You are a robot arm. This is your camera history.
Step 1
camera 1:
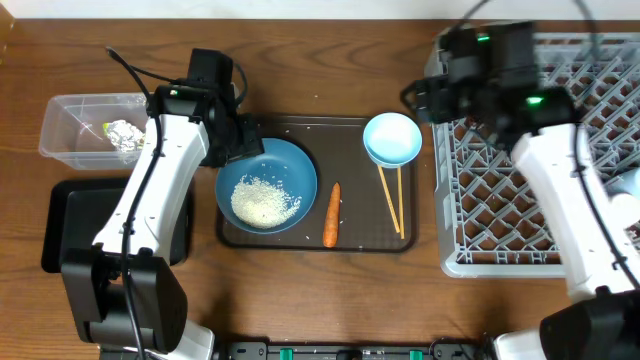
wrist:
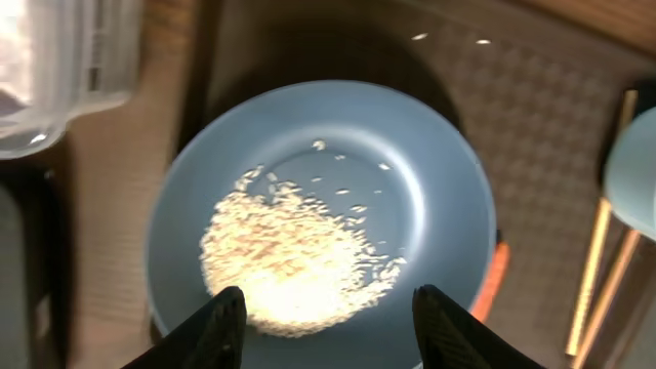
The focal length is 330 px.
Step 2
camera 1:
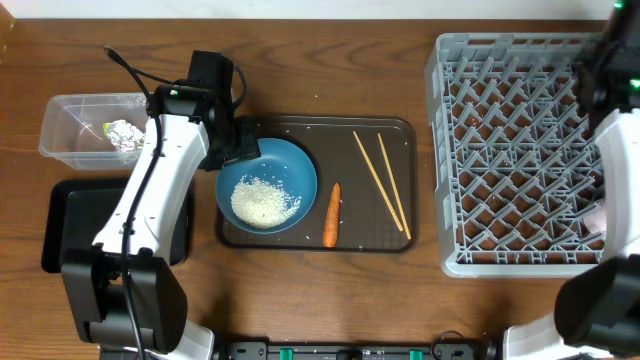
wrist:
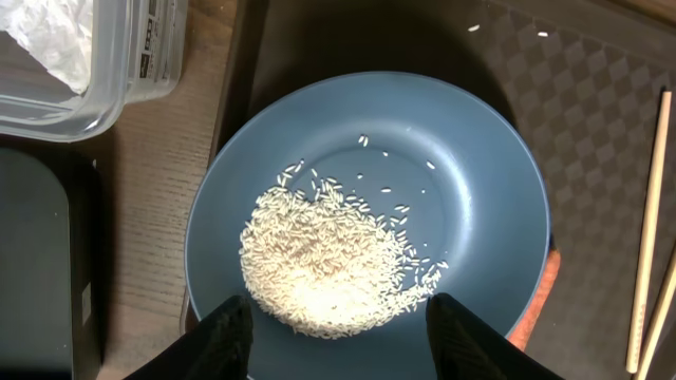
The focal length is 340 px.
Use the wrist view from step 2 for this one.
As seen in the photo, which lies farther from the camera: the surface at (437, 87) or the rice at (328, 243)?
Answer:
The rice at (328, 243) is further away.
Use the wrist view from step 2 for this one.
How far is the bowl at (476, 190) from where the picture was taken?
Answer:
21.8 cm, roughly.
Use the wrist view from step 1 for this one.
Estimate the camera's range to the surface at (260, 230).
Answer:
Around 21.9 cm.
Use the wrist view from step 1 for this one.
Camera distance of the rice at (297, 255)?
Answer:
About 22.7 cm.
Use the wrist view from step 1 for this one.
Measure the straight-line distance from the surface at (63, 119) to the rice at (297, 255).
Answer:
Somewhere around 15.5 cm.
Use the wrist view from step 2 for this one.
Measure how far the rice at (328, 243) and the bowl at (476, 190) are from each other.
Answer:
It's about 10.0 cm.
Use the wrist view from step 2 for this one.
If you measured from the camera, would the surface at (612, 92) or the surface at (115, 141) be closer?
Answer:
The surface at (115, 141), by the look of it.
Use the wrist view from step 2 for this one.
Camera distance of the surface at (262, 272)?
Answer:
I'd say 22.1 cm.
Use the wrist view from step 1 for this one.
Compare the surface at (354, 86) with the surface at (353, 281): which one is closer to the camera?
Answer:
The surface at (354, 86) is the nearer one.
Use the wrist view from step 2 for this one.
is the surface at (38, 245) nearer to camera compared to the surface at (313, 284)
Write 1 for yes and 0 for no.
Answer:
1
